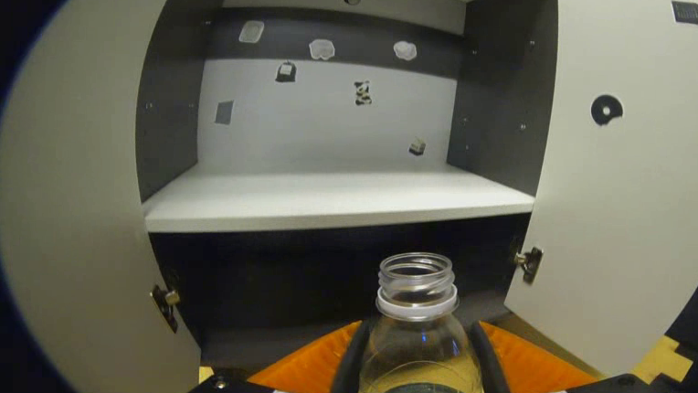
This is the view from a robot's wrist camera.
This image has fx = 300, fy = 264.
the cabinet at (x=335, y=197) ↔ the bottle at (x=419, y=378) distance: 22.7cm
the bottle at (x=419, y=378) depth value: 9.7cm
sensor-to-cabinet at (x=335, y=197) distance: 30.4cm
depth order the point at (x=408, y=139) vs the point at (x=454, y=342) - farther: the point at (x=408, y=139)
